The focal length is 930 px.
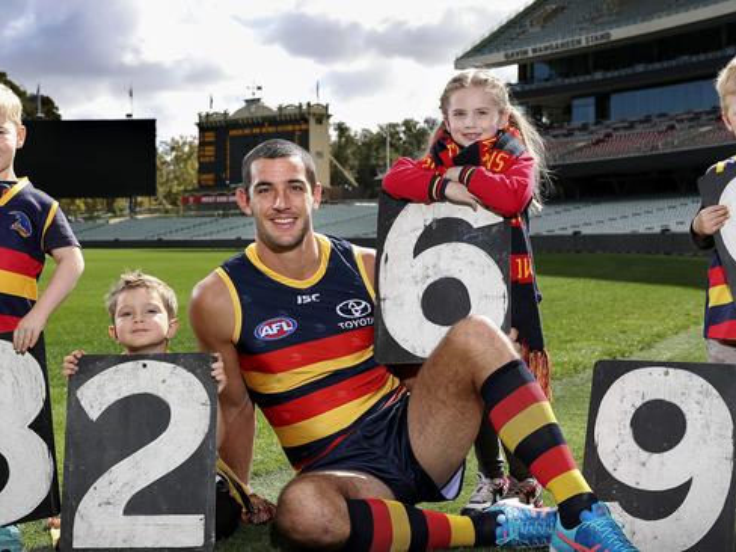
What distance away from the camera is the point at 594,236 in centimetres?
3150

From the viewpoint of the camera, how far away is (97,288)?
56.4 ft

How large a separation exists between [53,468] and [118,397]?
1.30 ft

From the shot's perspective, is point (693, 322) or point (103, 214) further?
point (103, 214)

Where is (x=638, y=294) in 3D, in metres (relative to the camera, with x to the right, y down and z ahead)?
(4.35, 0.30, 14.83)

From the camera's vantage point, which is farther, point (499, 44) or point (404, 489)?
point (499, 44)

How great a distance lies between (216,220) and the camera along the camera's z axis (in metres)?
54.3

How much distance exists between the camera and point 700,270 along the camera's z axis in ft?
65.8

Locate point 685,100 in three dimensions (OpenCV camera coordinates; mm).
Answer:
(14963, -8281, 43441)

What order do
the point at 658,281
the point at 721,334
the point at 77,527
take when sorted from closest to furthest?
the point at 77,527 < the point at 721,334 < the point at 658,281

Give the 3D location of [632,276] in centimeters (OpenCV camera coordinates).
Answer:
(536, 2, 1867)

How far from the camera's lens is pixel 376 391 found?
3351 millimetres

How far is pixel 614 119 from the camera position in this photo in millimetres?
46697

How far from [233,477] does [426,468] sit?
0.74 metres

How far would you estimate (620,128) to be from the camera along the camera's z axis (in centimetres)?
4510

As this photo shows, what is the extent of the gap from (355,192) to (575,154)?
19653 millimetres

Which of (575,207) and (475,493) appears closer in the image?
(475,493)

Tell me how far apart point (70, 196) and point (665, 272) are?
110ft

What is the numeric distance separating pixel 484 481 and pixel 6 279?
6.43 ft

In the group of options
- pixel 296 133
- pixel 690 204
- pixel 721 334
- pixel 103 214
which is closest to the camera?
pixel 721 334

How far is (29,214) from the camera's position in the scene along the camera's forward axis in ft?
11.4

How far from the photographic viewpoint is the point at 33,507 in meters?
3.18

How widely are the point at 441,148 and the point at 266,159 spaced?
2.47 feet
